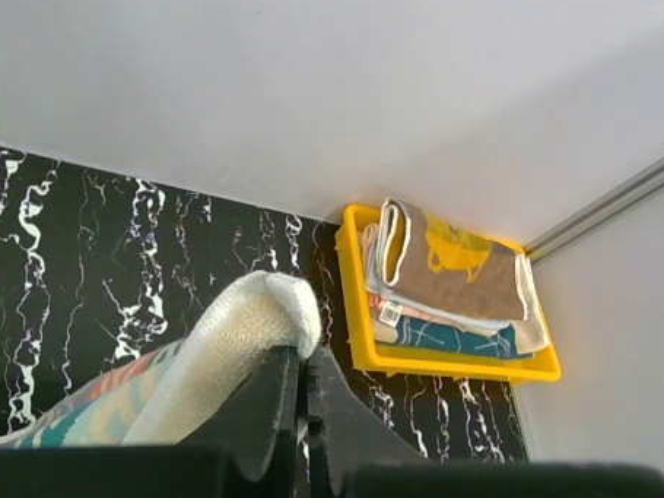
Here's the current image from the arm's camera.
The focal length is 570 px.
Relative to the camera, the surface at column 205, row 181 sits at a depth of 30 in.
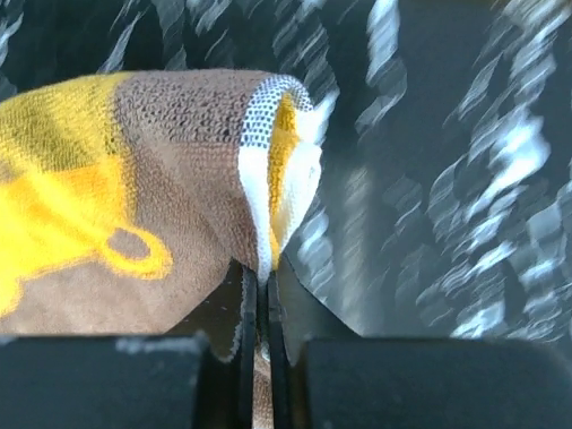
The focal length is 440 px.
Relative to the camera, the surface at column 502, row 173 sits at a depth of 10 in.
